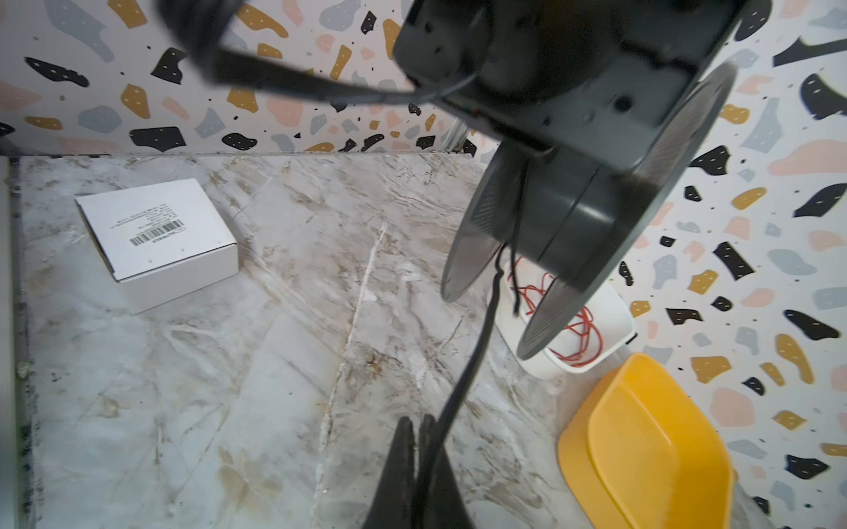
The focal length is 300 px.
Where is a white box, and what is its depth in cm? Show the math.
Pixel: (163, 237)
Endpoints: (142, 187), (185, 293)
Apparent span = √((185 - 142)² + (293 - 187)²) = 114 px
Real span ≈ 10.1 cm
Distance from the camera = focal length × real span / apparent span = 300 × 10.1 / 114 = 26.6 cm
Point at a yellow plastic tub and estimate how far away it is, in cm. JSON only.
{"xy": [645, 465], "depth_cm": 40.2}
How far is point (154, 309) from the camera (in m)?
0.27
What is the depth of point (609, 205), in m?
0.17
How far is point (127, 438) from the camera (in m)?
0.22
